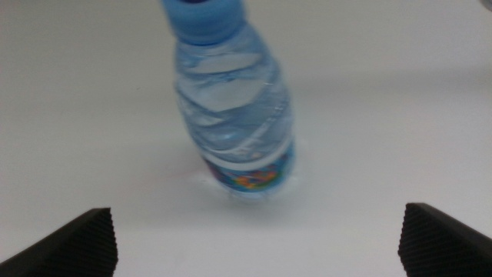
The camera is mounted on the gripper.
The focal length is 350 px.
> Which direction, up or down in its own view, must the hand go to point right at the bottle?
up
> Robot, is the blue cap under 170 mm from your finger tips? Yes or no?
Yes.
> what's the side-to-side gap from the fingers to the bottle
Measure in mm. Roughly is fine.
12 left
